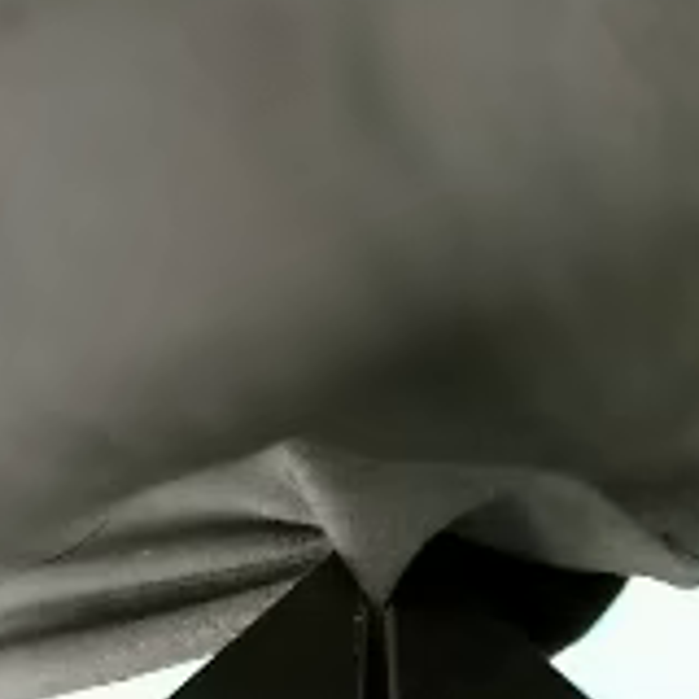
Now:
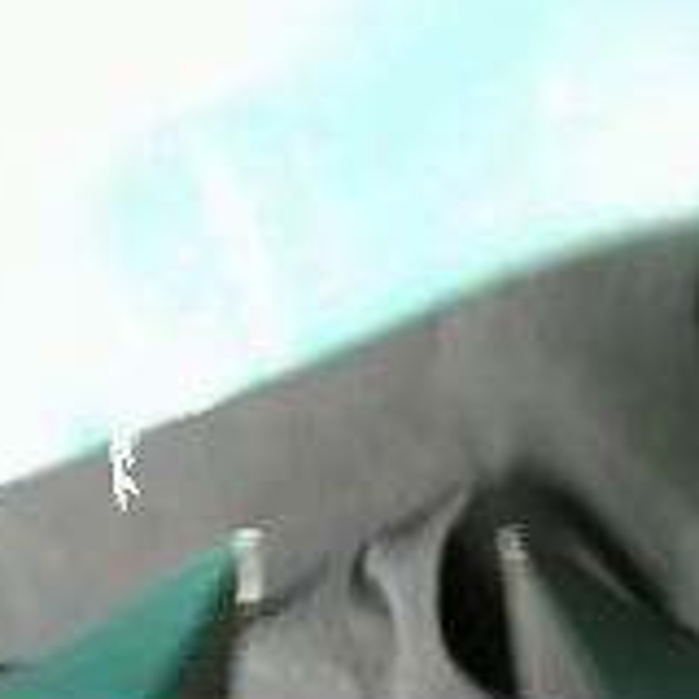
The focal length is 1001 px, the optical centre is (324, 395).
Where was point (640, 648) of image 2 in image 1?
on the gripper
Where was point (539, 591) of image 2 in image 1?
on the gripper
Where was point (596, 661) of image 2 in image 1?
on the gripper
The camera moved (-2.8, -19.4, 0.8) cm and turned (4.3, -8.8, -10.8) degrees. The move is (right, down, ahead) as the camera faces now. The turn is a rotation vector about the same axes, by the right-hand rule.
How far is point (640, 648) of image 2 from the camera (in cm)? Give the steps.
Match in image 1: it moves with the camera, so can't triangulate
Depth ~ 13.8 cm
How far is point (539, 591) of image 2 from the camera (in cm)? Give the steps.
Match in image 1: it moves with the camera, so can't triangulate
Depth ~ 16.3 cm
